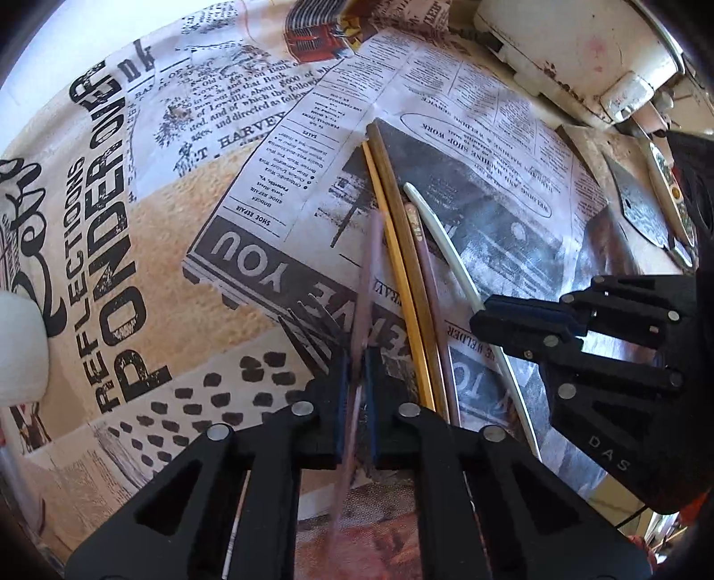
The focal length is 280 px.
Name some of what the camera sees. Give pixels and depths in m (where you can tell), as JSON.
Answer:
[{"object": "newspaper-print cloth", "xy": [187, 250], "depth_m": 0.127}, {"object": "white appliance", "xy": [579, 54]}, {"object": "pinkish handle", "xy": [367, 273], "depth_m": 0.136}]

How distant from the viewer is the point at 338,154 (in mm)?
151

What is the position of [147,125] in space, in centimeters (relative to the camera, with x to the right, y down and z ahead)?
(-16.3, -12.5, 13.7)

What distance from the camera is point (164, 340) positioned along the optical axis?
0.383 ft

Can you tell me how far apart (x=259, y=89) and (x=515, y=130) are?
0.214 m

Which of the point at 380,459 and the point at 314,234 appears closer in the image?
the point at 380,459

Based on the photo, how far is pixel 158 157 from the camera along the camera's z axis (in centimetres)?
13.4

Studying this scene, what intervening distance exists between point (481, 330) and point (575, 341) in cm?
4.8

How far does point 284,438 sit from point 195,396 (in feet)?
0.263

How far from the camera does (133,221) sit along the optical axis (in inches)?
4.89

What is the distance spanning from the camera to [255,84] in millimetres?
156

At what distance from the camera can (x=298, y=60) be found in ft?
0.545

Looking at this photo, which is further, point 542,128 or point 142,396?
point 542,128

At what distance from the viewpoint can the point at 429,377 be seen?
0.129m

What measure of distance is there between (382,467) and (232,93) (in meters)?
0.238

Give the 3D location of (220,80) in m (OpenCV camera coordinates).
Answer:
(-0.111, -0.168, 0.154)

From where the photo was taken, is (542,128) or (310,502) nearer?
(310,502)

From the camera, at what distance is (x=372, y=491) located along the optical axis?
0.117 m
